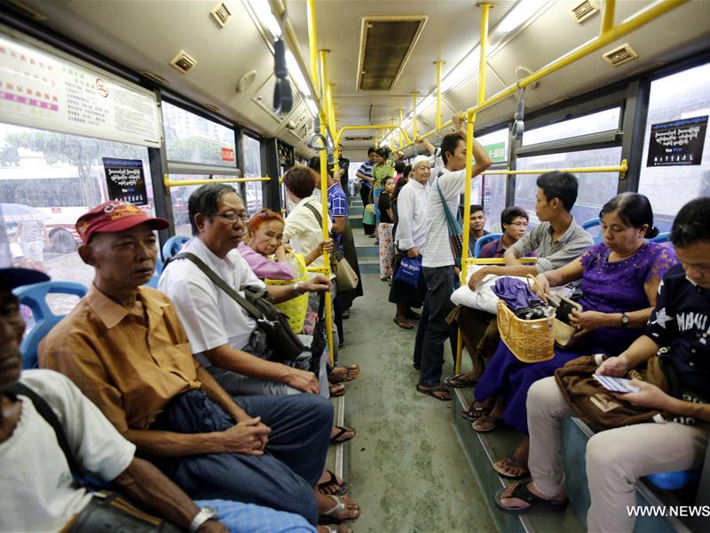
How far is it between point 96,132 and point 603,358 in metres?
3.05

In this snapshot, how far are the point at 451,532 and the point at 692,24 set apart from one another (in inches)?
126

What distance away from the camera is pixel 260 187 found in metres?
6.86

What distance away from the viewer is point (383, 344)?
4.20 metres

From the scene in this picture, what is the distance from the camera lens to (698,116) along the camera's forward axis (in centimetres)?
244

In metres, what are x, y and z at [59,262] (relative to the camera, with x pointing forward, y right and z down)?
(2.15, -1.70, -0.02)

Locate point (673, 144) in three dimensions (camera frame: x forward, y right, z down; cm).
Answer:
(261, 232, -89)

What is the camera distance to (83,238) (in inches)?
55.5

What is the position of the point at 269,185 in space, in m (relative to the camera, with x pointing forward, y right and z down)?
(6.91, -1.60, -1.52)

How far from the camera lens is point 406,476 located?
2.37 meters

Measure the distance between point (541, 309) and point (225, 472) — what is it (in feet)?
5.64

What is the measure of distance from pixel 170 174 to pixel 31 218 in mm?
1417

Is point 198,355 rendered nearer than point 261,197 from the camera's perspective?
Yes

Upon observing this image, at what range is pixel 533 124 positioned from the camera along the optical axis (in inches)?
171

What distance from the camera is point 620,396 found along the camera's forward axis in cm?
149

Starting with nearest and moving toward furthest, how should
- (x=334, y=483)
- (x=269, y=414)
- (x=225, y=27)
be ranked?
1. (x=269, y=414)
2. (x=334, y=483)
3. (x=225, y=27)

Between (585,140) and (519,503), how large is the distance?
3.15 m

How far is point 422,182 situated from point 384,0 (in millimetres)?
1547

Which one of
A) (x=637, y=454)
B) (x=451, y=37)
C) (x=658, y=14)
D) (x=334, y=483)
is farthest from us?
(x=451, y=37)

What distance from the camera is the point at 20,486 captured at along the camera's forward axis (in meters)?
0.90

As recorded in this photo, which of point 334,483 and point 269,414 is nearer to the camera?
point 269,414

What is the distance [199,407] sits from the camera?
151 centimetres

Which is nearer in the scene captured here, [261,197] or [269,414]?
[269,414]
